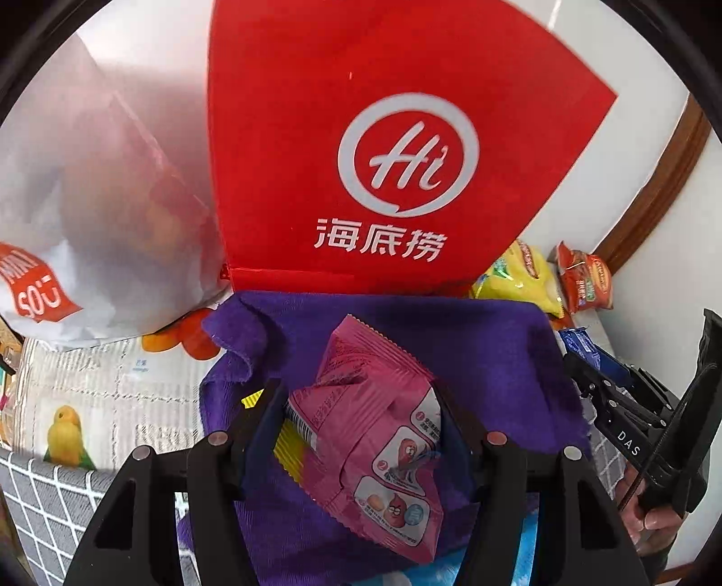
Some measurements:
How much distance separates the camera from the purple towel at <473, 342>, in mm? 260
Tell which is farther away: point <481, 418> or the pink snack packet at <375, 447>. point <481, 418>
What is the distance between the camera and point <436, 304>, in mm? 245
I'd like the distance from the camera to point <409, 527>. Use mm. 68
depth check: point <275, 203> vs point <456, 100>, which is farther point <275, 203>
